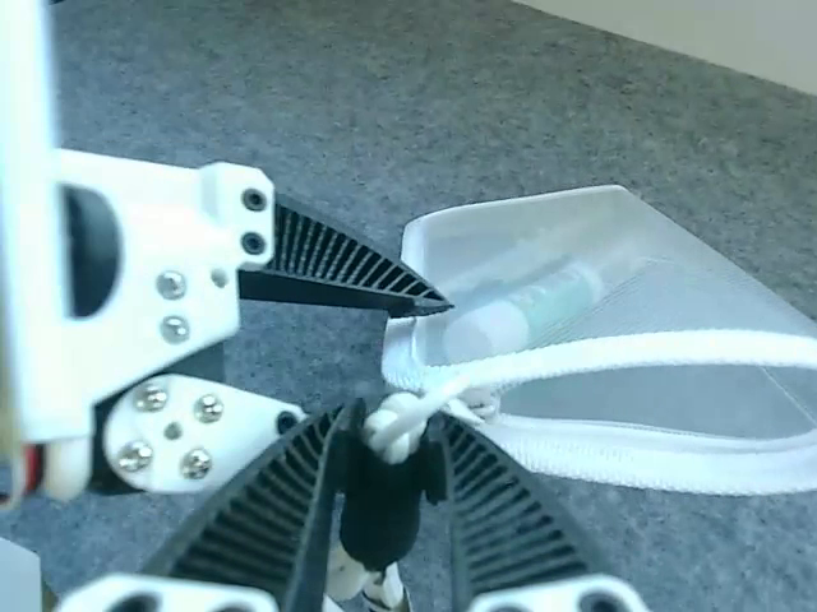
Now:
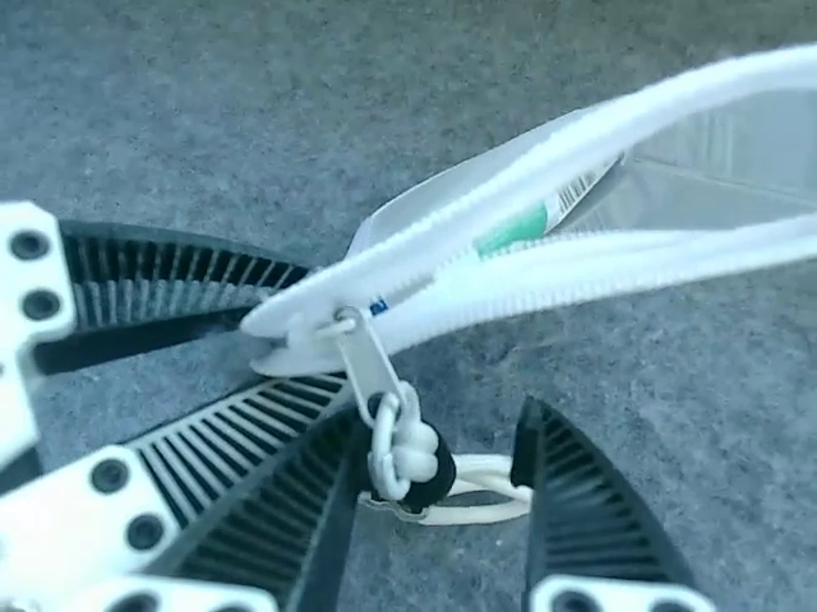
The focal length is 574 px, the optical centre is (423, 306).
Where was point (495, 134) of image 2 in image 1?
[525, 186]
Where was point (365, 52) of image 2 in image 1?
[418, 106]
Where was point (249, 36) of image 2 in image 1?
[317, 78]
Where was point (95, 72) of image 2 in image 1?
[174, 87]
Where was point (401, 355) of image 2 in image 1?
hidden
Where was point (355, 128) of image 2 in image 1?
[401, 164]
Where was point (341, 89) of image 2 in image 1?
[393, 132]
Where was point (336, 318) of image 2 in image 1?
moved
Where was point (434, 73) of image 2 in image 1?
[477, 130]
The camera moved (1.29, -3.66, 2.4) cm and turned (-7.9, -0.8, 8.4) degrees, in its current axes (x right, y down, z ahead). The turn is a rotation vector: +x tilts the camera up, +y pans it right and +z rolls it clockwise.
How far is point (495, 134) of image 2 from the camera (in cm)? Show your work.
Match in image 1: (525, 186)
Lens distortion: small
Corrected for the turn = (525, 186) rotated by (7.9, 0.8, -8.4) degrees = (512, 85)
Shift in y = 85 - 134 = -49 px
Pixels from centre = 85 - 306 = -221 px
Depth = (focal length · move down - pixels from centre · move ahead) / shift = (574 · (-3.66) - (-221) · 2.4) / (-49) = (-2100.84 - (-530.4)) / (-49) = -1570.44 / (-49) = 32.0 cm
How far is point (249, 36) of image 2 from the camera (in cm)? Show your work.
Match in image 1: (317, 78)
Lens distortion: small
Corrected for the turn = (317, 78) rotated by (7.9, 0.8, -8.4) degrees = (278, 1)
Shift in y = 1 - 36 = -35 px
Pixels from centre = 1 - 306 = -305 px
Depth = (focal length · move down - pixels from centre · move ahead) / shift = (574 · (-3.66) - (-305) · 2.4) / (-35) = (-2100.84 - (-732)) / (-35) = -1368.84 / (-35) = 39.1 cm
